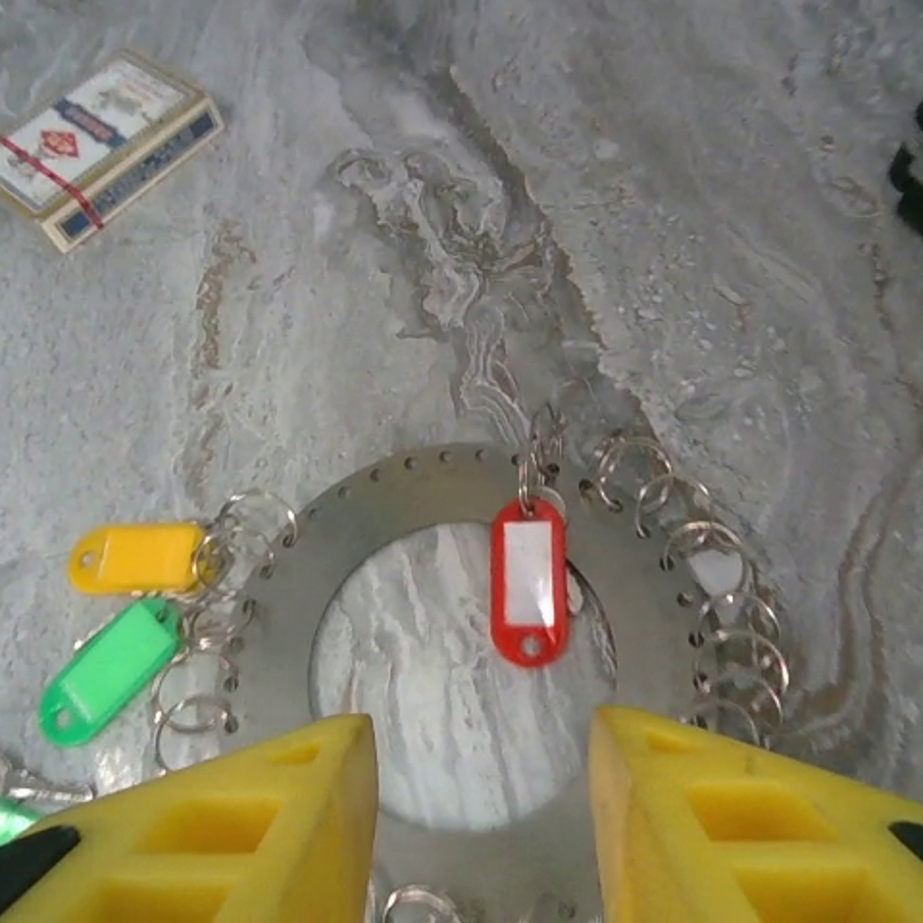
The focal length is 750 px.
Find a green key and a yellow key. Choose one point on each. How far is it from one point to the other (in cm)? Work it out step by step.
Green key: pixel (110, 695), depth ≈ 21.3 cm
Yellow key: pixel (139, 558), depth ≈ 22.9 cm
Gap across the image ≈ 3.7 cm
Depth gap = 22.9 - 21.3 = 1.6 cm
Total distance = sqrt(gap across the image^2 + depth gap^2) = sqrt(3.7^2 + 1.6^2) = 4.0 cm
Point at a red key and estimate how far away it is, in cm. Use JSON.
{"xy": [529, 583], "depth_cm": 21.6}
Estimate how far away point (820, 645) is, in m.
0.206
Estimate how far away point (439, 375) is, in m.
0.258
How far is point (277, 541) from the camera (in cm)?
23.4
